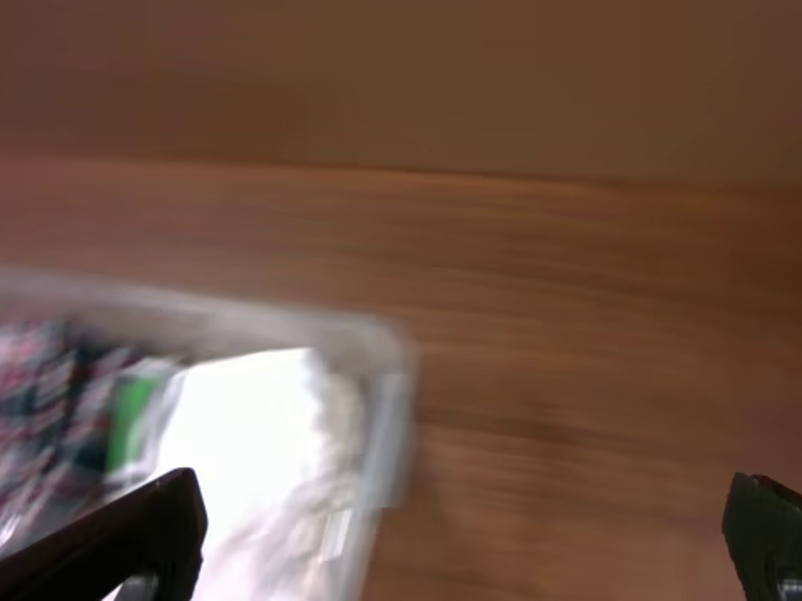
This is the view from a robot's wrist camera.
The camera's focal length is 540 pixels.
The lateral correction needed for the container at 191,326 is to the left.
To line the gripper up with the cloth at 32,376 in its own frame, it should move 27 cm left and 10 cm down.
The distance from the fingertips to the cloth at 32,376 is 35 cm.
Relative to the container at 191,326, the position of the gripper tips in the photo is lower.
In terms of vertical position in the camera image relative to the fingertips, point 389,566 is further down.
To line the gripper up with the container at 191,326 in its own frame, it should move 24 cm left and 14 cm down.
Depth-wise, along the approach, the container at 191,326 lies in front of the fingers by 33 cm.
